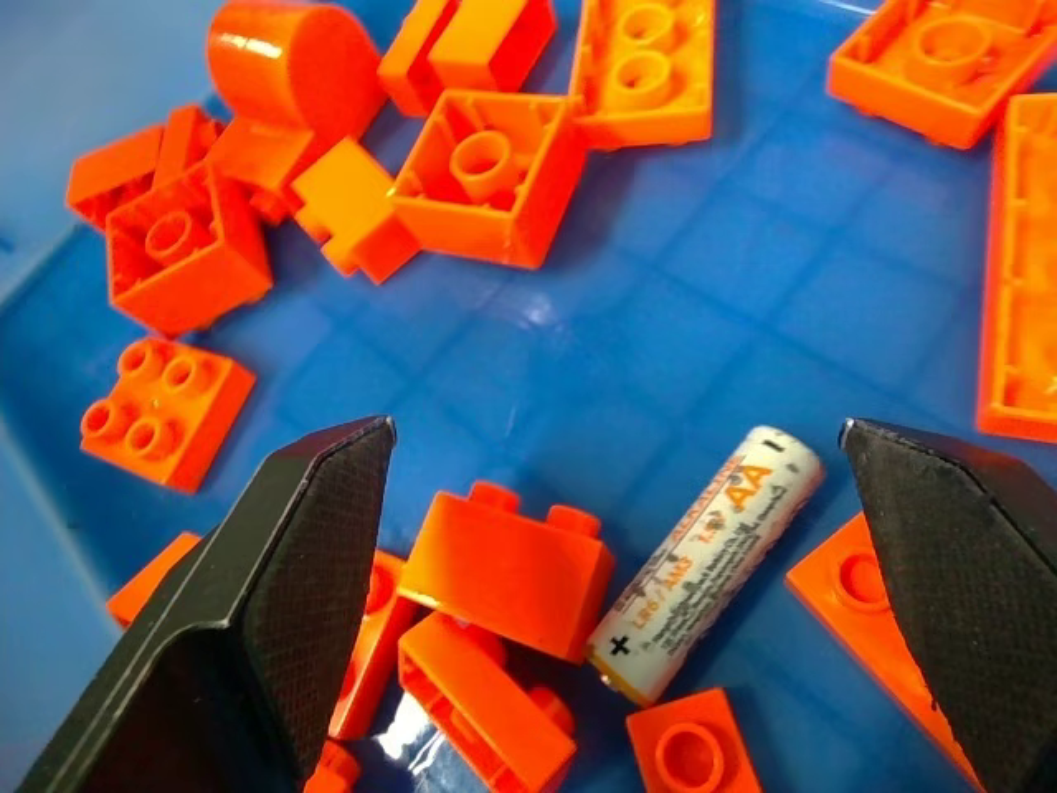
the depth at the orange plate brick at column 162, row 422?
136 millimetres

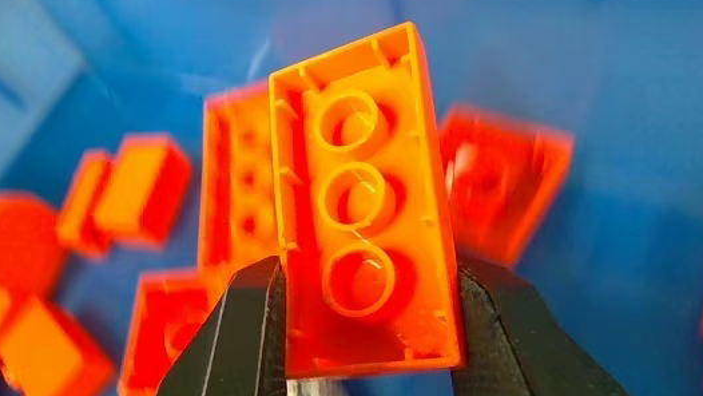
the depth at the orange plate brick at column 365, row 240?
96 millimetres

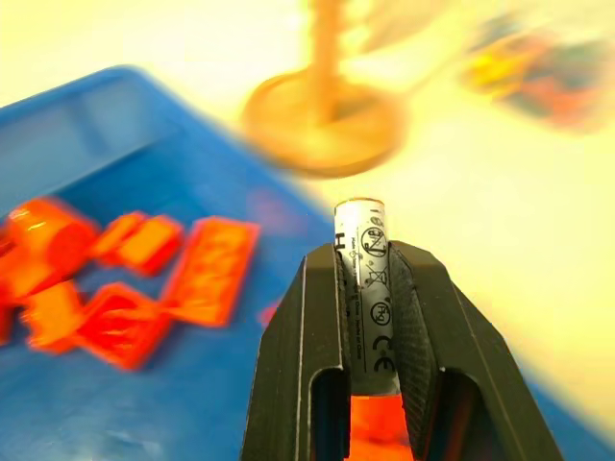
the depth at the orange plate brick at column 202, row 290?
194 millimetres

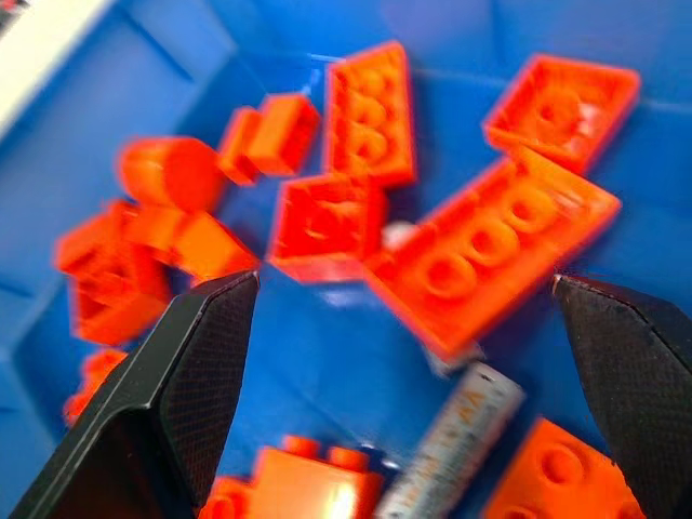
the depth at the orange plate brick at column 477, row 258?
109 millimetres

